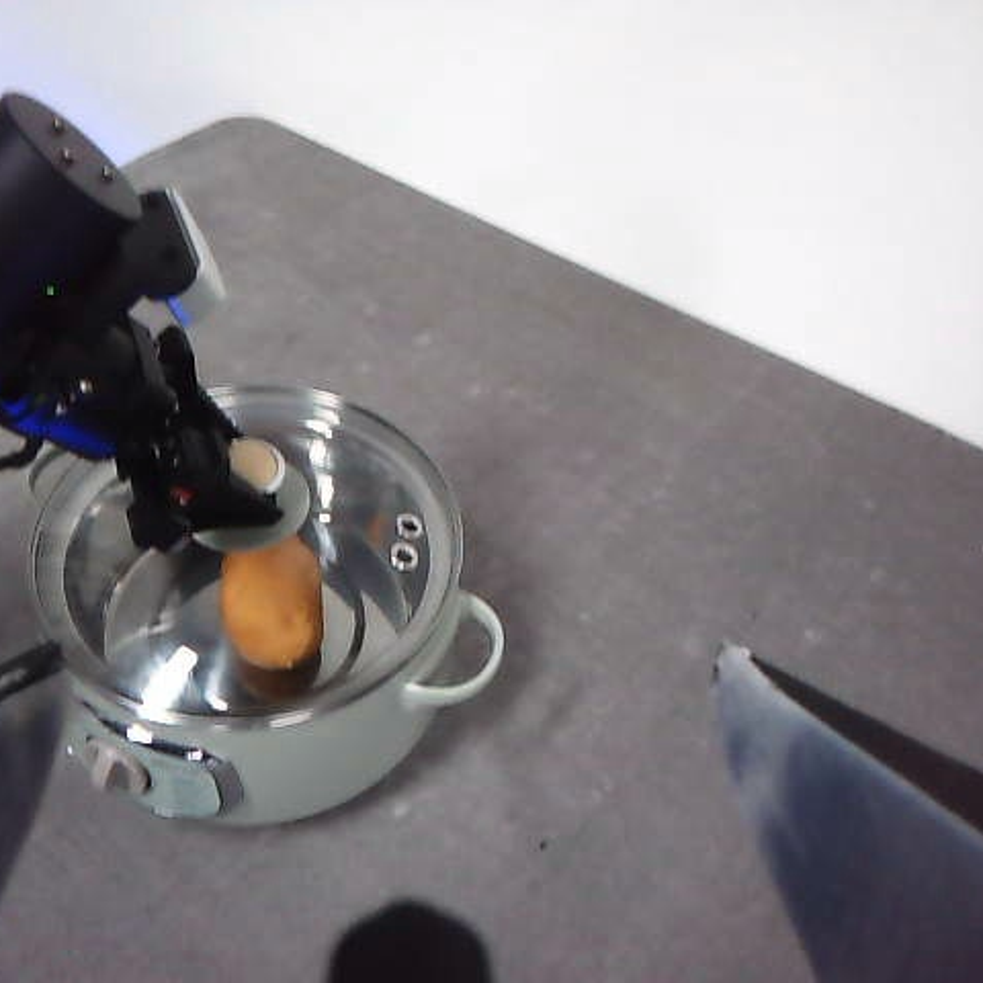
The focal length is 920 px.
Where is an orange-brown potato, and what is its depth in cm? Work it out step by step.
Position in the image: (271, 605)
Endpoints: (222, 607), (320, 601)
Size in pixels = sqrt((320 - 222)^2 + (607 - 601)^2) = 98 px
Actual size: about 5.8 cm
Depth = focal length * actual size / size in pixels = 920 * 5.8 / 98 = 54.4 cm
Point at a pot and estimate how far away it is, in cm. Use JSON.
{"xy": [181, 728], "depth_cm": 44.6}
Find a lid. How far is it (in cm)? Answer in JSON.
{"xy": [130, 613], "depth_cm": 58.9}
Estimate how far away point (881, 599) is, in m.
0.678
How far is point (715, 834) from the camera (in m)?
0.559
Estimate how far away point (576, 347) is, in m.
0.855
